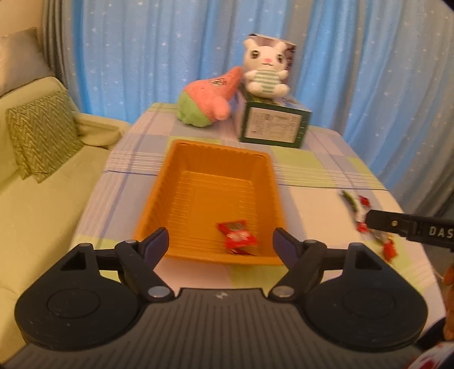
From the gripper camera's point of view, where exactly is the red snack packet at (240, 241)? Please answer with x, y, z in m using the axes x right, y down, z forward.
0.028, 0.093, 0.312
